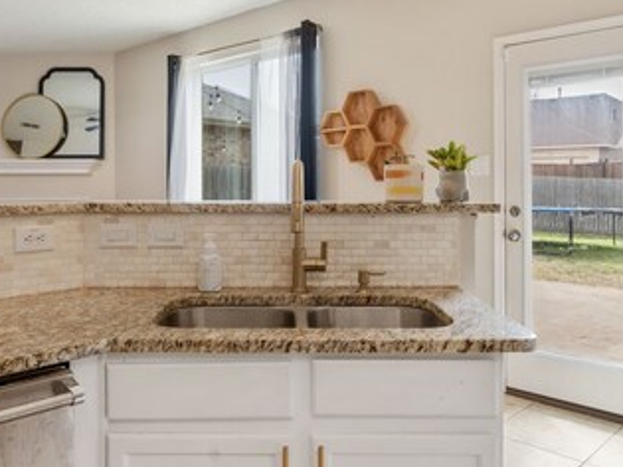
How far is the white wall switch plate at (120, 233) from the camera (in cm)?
181.1
